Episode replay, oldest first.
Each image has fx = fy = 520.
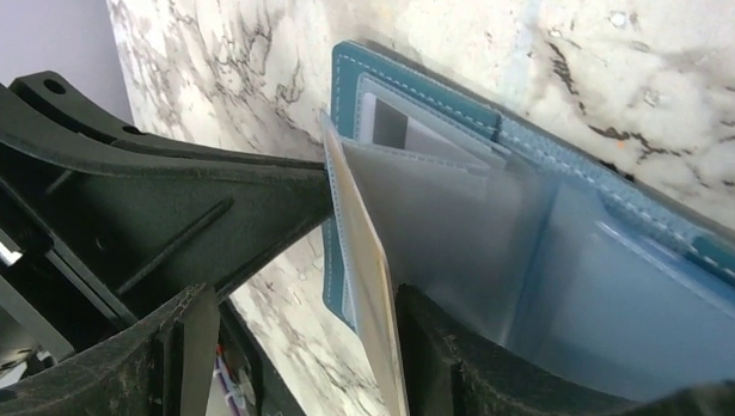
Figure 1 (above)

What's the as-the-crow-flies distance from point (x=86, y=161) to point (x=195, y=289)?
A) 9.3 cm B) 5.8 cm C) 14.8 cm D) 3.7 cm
B
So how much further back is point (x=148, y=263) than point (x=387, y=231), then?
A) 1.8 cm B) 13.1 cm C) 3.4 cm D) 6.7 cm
C
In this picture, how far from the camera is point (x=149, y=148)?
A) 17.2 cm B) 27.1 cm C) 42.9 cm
A
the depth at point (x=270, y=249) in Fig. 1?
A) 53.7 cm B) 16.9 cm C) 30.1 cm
B
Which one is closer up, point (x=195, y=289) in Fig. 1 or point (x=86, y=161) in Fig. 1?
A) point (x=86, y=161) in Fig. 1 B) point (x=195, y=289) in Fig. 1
B
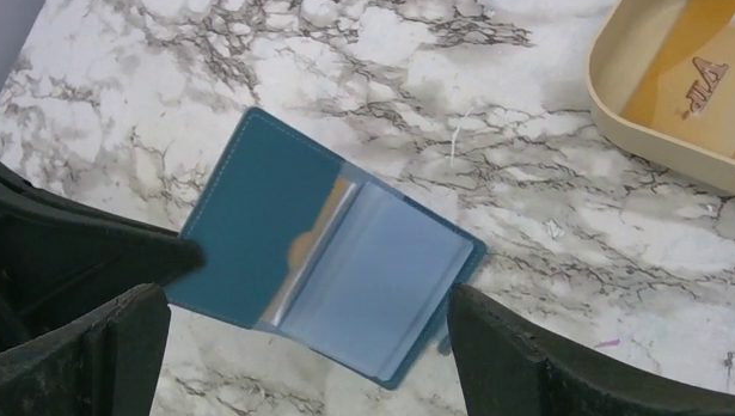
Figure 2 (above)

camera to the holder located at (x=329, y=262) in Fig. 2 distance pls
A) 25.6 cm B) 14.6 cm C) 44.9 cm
A
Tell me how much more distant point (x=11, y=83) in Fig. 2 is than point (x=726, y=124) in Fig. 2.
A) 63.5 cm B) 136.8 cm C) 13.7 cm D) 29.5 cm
D
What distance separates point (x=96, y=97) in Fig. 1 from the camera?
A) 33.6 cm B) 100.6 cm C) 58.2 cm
C
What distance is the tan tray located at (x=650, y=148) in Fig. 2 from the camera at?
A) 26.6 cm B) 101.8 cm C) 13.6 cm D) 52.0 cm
A
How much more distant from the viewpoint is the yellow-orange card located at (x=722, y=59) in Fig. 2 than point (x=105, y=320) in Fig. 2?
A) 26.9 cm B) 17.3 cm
B
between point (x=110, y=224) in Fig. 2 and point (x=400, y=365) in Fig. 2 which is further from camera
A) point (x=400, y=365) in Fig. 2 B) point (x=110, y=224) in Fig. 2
A
